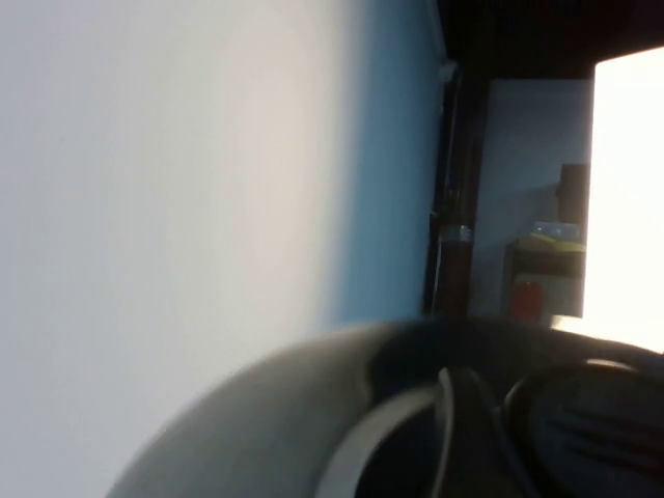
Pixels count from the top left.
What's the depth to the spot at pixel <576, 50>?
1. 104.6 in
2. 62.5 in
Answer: 2
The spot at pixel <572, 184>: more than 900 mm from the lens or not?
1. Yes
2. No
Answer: 1
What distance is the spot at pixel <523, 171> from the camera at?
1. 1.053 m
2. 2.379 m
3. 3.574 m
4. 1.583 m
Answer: 4
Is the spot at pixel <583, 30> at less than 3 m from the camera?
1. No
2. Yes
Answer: 2
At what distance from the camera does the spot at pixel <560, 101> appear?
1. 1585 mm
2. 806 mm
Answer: 1
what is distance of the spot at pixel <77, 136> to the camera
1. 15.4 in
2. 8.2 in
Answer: 1
